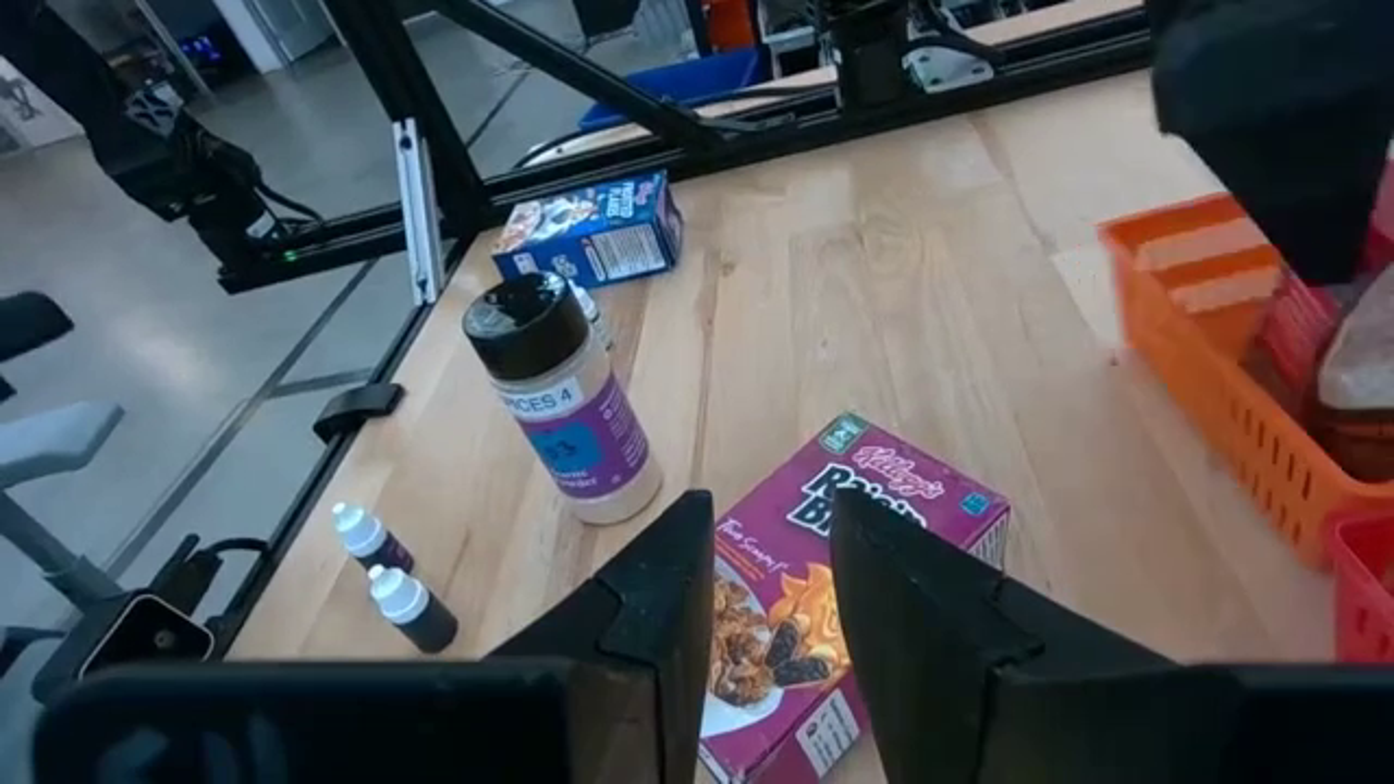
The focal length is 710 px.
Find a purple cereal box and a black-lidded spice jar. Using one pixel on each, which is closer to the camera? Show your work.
Purple cereal box: pixel (780, 536), depth ≈ 23.7 cm
Black-lidded spice jar: pixel (563, 393), depth ≈ 27.3 cm
Compare the depths: 23.7 < 27.3
Closer: purple cereal box
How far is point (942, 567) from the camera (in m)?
0.077
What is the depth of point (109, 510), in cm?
196.4
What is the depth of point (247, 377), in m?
2.336
